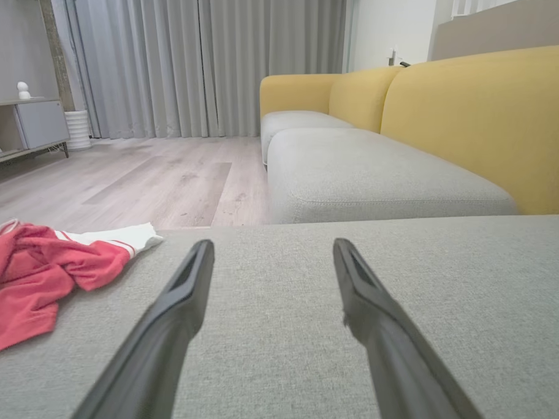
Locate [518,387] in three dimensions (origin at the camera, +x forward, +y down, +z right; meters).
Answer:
(0.190, 0.119, 0.160)

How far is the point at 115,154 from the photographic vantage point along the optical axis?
107.70 inches

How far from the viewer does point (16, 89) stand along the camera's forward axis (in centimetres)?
238.0

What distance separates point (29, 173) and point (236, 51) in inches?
93.35

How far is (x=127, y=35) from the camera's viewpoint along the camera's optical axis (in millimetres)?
3227

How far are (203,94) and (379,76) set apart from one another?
7.701 ft

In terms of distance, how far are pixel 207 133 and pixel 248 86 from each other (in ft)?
2.398

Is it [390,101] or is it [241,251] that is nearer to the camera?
[241,251]

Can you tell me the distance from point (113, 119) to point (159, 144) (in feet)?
2.747

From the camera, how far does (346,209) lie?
0.662 m

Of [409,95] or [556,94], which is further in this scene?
[409,95]

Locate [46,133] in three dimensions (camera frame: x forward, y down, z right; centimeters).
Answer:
(227.9, -59.4, -182.1)

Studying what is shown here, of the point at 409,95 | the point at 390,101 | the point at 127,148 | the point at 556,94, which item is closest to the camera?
the point at 556,94

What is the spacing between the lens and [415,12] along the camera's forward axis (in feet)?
6.131

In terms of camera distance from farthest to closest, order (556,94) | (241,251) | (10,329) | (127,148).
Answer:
(127,148) > (556,94) > (241,251) > (10,329)

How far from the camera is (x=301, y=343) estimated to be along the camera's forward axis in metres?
0.224

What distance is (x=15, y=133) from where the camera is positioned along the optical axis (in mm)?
2046

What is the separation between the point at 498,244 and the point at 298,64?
3536 millimetres

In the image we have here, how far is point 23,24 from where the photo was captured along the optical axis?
248.6 centimetres

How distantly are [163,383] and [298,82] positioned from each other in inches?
118.31

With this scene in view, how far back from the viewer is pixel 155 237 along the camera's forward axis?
39.4 cm

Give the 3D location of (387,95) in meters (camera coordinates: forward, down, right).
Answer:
(1.607, -0.595, 0.563)

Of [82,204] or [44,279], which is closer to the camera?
[44,279]
